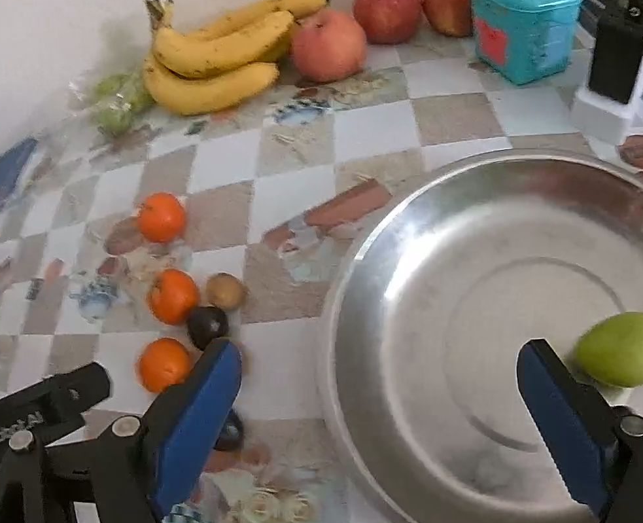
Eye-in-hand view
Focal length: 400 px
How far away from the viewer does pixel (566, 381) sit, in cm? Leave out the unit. 8.0
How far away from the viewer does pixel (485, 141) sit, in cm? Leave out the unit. 26.7
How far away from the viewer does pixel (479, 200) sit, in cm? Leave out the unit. 22.9
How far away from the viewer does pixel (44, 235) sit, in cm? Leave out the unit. 37.2
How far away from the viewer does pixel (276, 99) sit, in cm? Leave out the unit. 36.3
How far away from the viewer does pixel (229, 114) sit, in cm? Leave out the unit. 37.2
